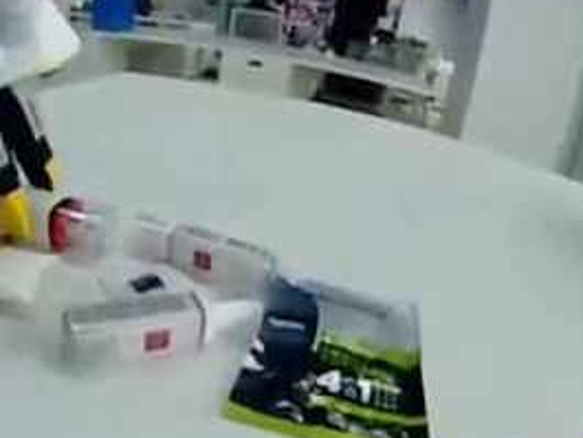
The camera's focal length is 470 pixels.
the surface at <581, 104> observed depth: 2.735 metres
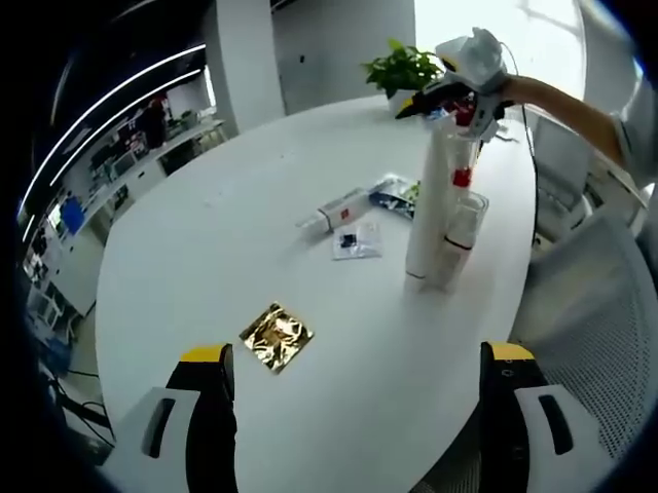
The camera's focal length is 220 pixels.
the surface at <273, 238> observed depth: 0.320 metres
